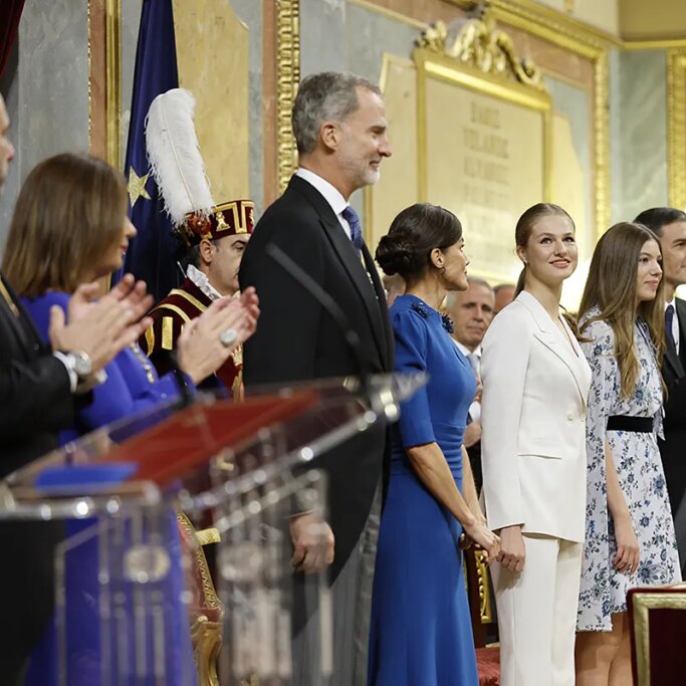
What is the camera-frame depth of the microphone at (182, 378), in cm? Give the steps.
Opposite edges: (172, 351), (188, 404)
True size parallel to the image plane ≈ 10.6 cm
Size in pixels = √((188 − 172)² + (404 − 351)²) = 55 px
Focal length ≈ 3270 px
Distance = focal length × true size ÷ size in pixels = 3270 × 10.6 ÷ 55 = 630.2 cm
